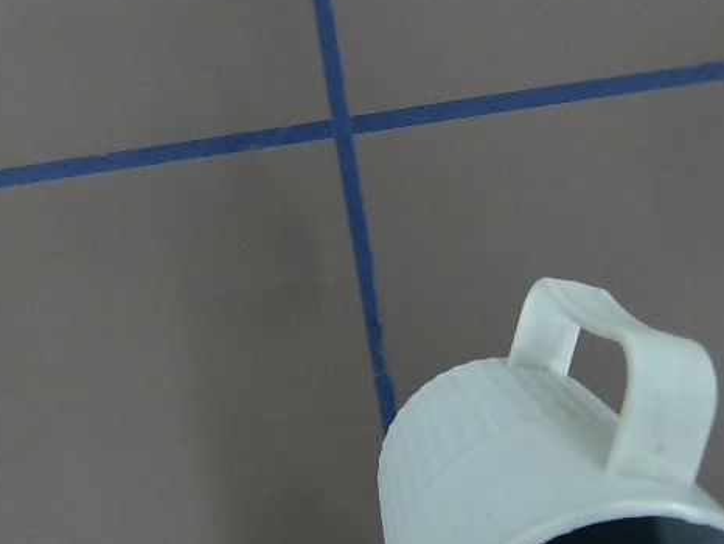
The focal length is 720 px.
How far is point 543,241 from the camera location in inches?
15.34

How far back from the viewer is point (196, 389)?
0.40m

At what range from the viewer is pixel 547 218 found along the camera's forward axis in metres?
0.39

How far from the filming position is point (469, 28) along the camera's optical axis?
389mm

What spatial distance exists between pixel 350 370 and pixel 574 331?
0.20 metres

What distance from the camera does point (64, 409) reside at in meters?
0.40

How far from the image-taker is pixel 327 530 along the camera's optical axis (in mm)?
398

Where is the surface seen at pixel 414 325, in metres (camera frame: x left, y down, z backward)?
(-0.028, 0.029, -0.393)

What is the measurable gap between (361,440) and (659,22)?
0.28m

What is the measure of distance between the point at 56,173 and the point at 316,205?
0.14 meters

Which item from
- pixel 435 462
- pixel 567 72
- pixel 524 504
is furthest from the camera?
pixel 567 72

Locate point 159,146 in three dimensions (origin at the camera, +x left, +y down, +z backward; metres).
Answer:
(0.111, -0.068, -0.396)

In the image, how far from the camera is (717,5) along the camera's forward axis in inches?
15.10

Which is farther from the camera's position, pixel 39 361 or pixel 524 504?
pixel 39 361

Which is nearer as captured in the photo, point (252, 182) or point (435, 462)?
point (435, 462)

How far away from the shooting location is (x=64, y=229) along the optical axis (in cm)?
39.9

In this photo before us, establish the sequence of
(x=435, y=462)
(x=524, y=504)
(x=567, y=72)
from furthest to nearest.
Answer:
1. (x=567, y=72)
2. (x=435, y=462)
3. (x=524, y=504)

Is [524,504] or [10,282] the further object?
[10,282]

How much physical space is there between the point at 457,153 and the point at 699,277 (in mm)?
146

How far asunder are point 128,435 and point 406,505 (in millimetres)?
277

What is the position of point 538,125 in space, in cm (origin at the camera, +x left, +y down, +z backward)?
(-9.4, -7.9, -38.8)

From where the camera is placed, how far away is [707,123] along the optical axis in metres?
0.39

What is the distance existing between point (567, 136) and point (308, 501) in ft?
0.80
